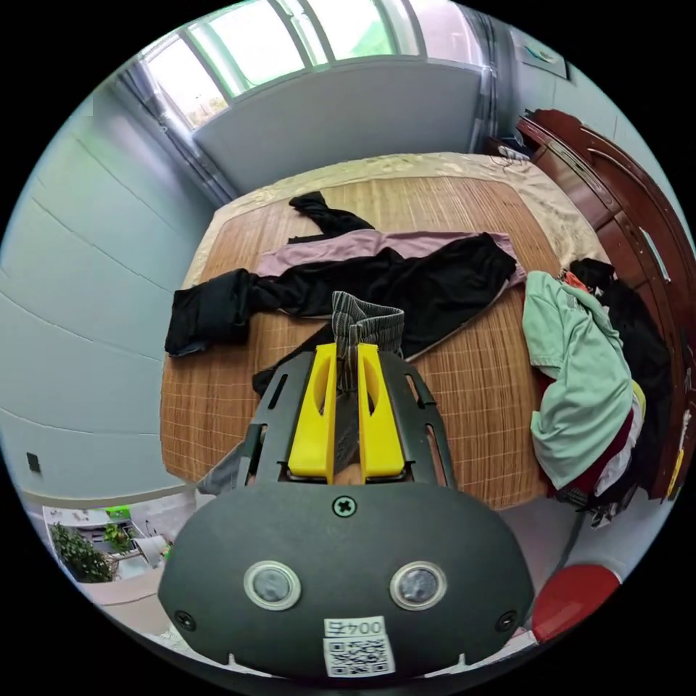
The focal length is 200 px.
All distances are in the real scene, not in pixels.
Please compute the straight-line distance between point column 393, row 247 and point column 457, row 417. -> Somewhere around 64.5cm.
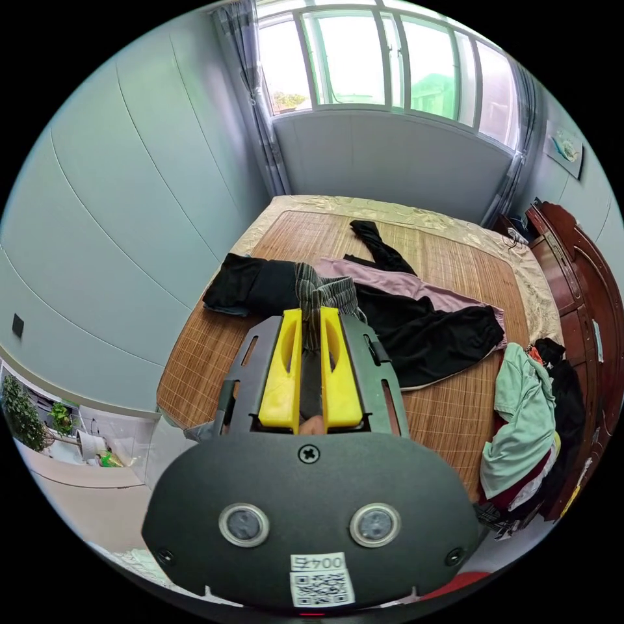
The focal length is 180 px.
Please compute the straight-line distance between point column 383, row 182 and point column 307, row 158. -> Somewhere around 94.6cm.
